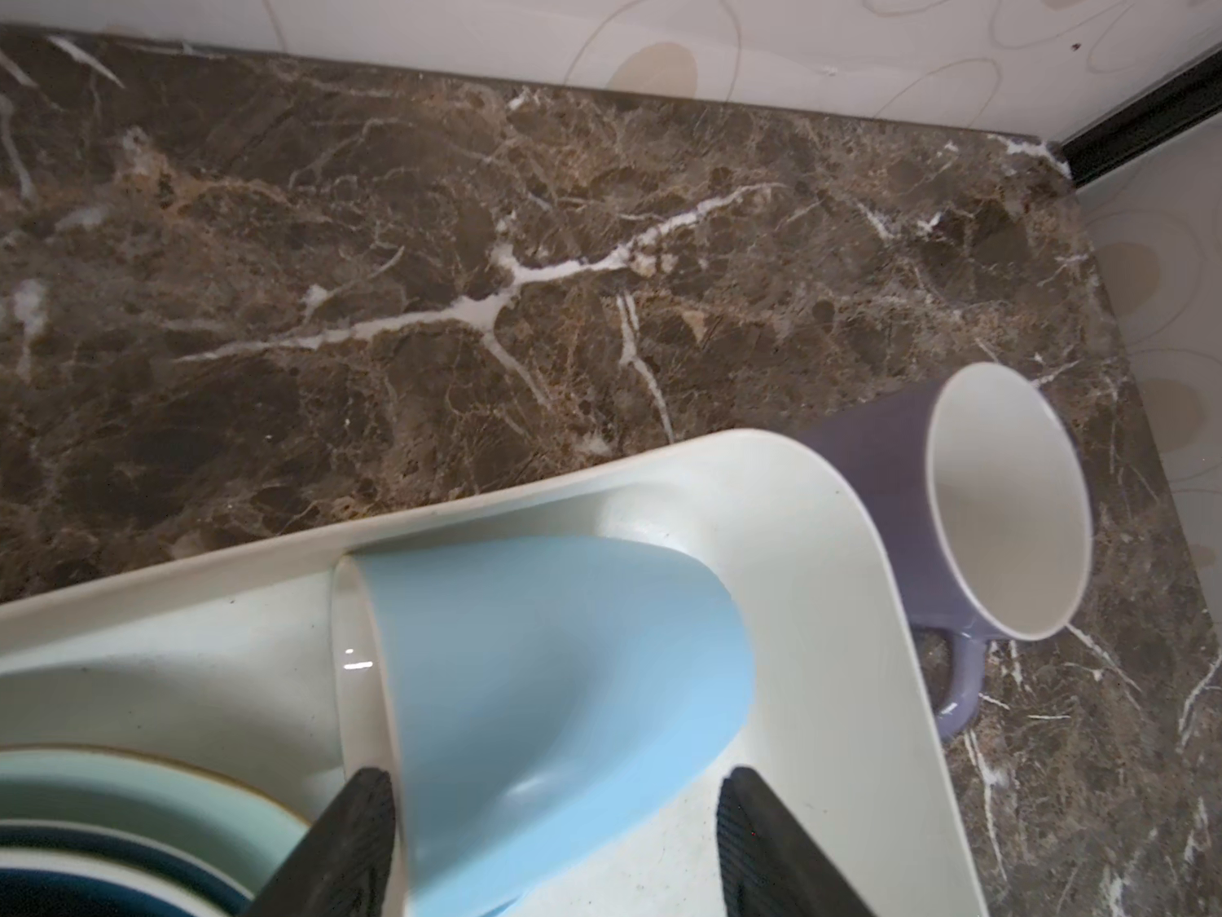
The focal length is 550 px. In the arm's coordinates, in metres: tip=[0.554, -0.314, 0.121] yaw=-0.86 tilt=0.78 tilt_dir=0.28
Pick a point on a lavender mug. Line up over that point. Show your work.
Lavender mug: pixel (1014, 538)
Where the gripper would land: (529, 791)
Offset right in the picture: about 0.203 m
Offset up in the picture: about 0.056 m
Picture right, in the arm's axes = (cos(yaw), sin(yaw)) = (cos(-0.86), sin(-0.86)) = (0.652, -0.758)
Picture up, in the arm's axes = (-sin(yaw), cos(yaw)) = (0.758, 0.652)
Move = offset right * picture right + offset up * picture up = 0.203 * (0.652, -0.758) + 0.056 * (0.758, 0.652) = (0.175, -0.117) m
Goal = tip + move = (0.554, -0.314) + (0.175, -0.117) = (0.729, -0.431) m
Distance to move = sqrt(0.175^2 + (-0.117)^2) = 0.211 m
Already lined up (within 0.02 m)? 0.211 >= 0.02, so no
